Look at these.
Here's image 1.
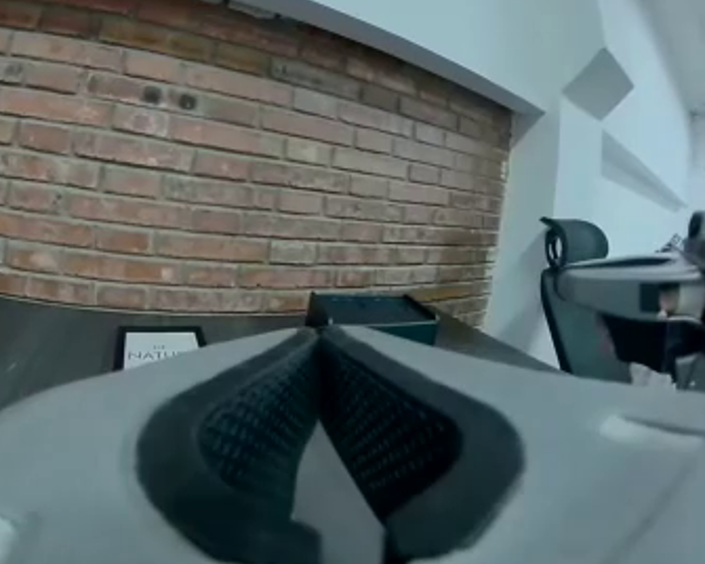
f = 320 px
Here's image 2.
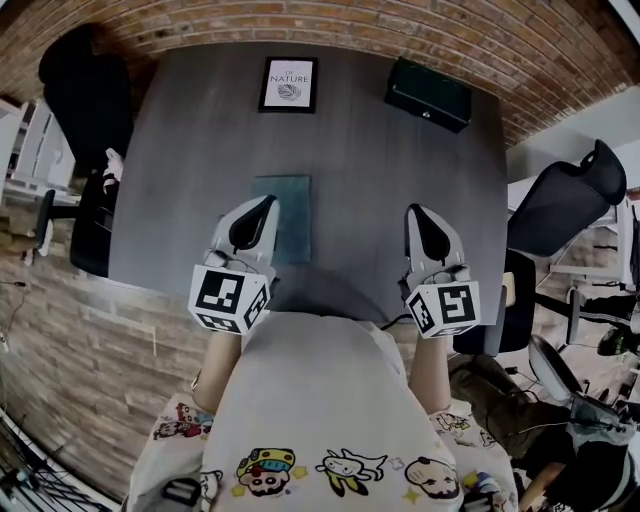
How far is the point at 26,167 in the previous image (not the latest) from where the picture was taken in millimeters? 388
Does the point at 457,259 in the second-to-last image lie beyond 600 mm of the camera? yes
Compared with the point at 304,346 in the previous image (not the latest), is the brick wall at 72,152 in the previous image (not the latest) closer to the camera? no
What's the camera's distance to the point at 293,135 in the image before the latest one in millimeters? 632
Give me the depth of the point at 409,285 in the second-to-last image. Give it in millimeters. 953
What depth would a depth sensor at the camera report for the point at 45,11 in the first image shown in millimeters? 283
